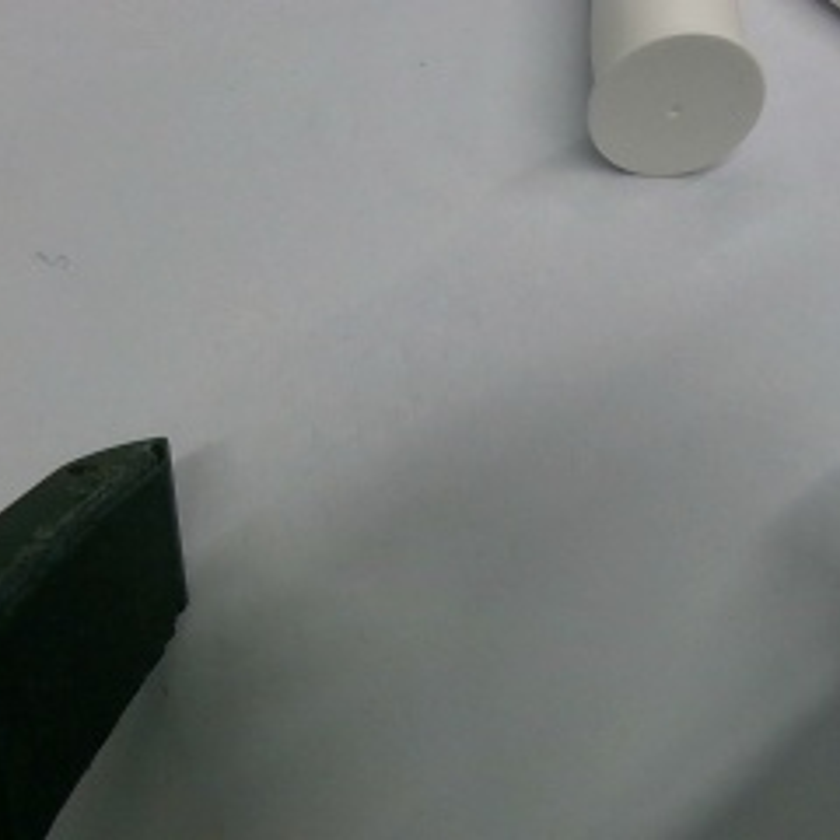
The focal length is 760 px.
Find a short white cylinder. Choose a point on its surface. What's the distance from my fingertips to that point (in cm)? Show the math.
Where the fingertips would meet: at (531, 463), depth: about 11.2 cm
Short white cylinder: at (680, 85), depth: about 11.4 cm
Forward = object depth - fingertip depth = 11.4 - 11.2 = 0.2 cm
Right of the fingertips: about 2.3 cm
Down from the fingertips: about -5.7 cm
Distance = sqrt(forward^2 + right^2 + down^2) = sqrt(0.2^2 + 2.3^2 + (-5.7)^2) = 6.1 cm
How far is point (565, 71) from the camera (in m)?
0.14
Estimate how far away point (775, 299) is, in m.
0.12
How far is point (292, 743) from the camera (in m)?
0.09
